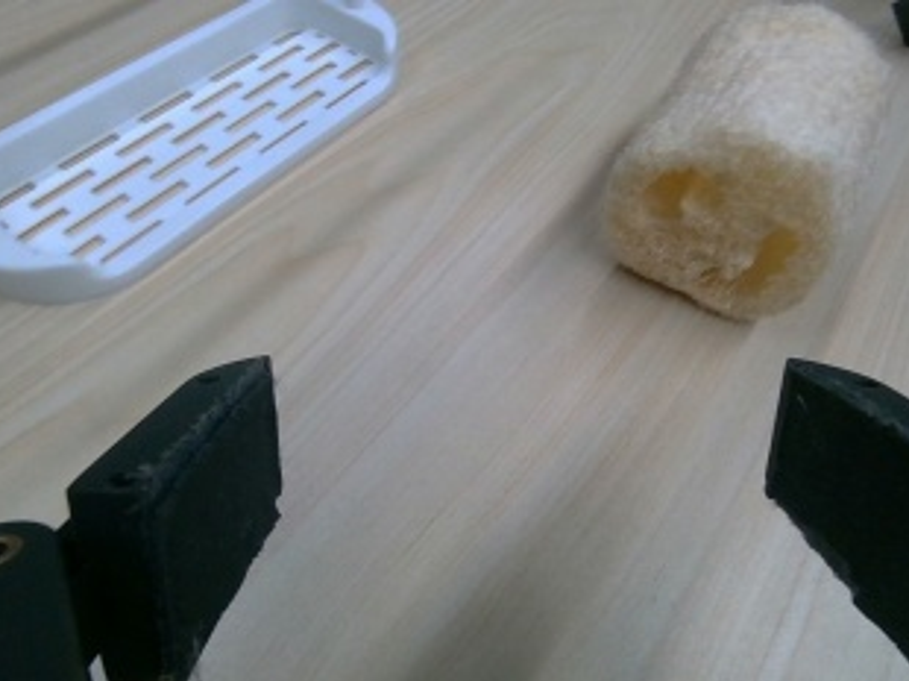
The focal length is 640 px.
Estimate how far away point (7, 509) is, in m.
0.15
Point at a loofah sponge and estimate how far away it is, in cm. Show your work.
Pixel: (734, 180)
Edges: (663, 106), (852, 201)
Apparent size = √((852 - 663)² + (201 - 106)²) = 212 px
Physical size ≈ 5.2 cm
Depth = focal length · physical size / apparent size = 640 · 5.2 / 212 = 15.7 cm
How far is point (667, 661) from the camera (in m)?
0.14
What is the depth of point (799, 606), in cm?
15.0
